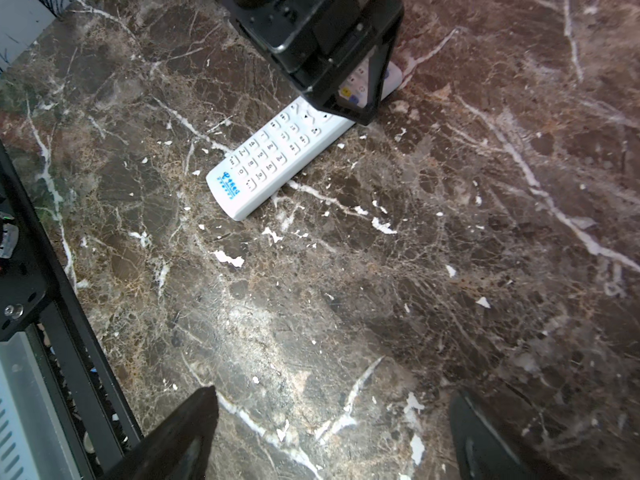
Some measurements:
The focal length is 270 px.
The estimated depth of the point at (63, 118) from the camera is 35.2cm.
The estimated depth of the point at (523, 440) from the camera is 15.4cm.
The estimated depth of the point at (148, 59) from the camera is 33.8cm.
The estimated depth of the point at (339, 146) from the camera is 23.9cm.
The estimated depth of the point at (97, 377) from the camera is 24.6cm.
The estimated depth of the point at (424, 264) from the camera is 19.5cm.
